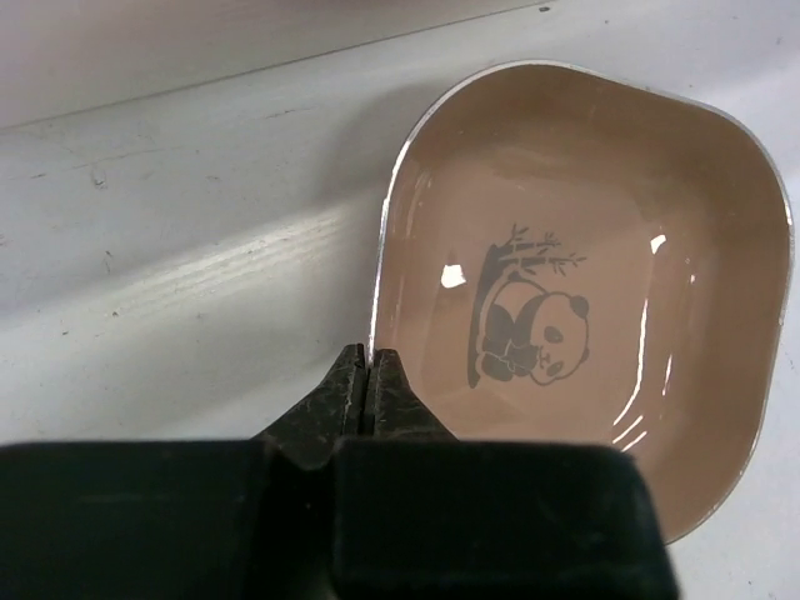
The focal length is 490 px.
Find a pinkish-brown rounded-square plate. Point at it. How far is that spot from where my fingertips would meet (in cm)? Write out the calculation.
Where the fingertips would meet: pixel (372, 360), depth ~ 14.9 cm
Pinkish-brown rounded-square plate: pixel (581, 286), depth ~ 18.4 cm
Forward = object depth - fingertip depth = 18.4 - 14.9 = 3.5 cm
Right of the fingertips ~ 7.7 cm
Down from the fingertips ~ -2.3 cm
Total distance = sqrt(forward**2 + right**2 + down**2) = sqrt(3.5**2 + 7.7**2 + (-2.3)**2) = 8.8 cm
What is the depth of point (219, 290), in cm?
15.1
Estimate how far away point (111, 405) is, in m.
0.142
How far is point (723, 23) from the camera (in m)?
0.209
